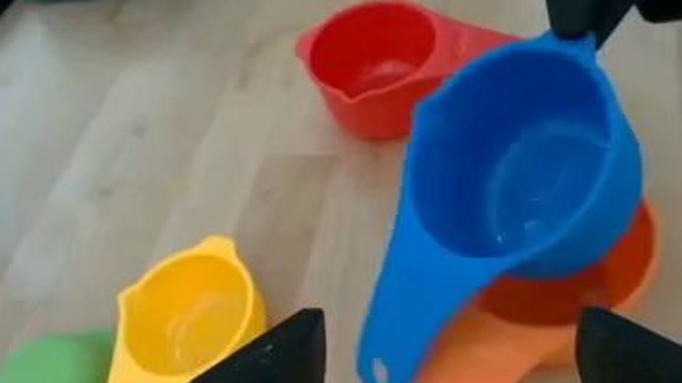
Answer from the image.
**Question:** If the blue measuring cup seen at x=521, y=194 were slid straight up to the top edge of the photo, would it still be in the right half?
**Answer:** yes

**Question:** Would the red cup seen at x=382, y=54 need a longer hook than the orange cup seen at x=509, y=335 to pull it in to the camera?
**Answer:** yes

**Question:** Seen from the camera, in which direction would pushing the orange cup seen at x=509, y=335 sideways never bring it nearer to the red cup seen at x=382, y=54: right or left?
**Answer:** right

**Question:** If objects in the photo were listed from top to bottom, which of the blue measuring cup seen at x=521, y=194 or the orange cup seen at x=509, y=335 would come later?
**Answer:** the orange cup

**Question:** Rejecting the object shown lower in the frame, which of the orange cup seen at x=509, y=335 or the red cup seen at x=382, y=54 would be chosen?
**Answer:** the red cup

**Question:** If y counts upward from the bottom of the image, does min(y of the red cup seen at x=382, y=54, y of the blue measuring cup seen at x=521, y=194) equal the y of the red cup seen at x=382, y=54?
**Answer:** no

